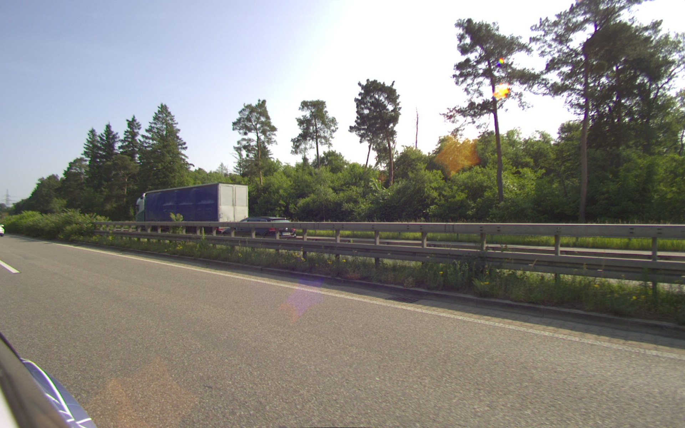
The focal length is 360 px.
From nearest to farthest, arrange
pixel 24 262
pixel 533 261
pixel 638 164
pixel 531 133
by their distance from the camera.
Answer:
pixel 533 261 < pixel 24 262 < pixel 638 164 < pixel 531 133

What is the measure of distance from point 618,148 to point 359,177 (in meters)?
30.2

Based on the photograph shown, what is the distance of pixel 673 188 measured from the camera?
2816 centimetres

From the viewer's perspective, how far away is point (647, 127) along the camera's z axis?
3443 cm

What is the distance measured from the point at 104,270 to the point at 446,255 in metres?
9.84

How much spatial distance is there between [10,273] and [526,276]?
526 inches

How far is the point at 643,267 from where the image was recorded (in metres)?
5.31

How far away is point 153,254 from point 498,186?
30.9 meters

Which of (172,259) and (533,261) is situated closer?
(533,261)

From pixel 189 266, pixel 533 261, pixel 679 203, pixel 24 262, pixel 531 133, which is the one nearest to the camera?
pixel 533 261

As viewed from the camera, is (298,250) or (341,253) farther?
(298,250)

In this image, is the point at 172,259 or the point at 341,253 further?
the point at 172,259

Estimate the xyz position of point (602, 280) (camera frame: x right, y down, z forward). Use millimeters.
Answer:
(4605, 1133, 6170)

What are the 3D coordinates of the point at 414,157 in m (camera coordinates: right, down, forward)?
(11.00, -7.59, 50.51)

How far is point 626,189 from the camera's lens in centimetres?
2564

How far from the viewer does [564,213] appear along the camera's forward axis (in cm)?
2942

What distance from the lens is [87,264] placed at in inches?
482

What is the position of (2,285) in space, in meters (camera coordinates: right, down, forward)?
(-7.83, 1.66, 8.32)

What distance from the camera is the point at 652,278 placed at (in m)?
5.25

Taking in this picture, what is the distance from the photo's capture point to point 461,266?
688 cm

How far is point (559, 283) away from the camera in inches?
249

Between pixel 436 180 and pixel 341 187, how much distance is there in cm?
1347

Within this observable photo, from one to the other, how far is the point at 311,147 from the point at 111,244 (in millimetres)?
30700
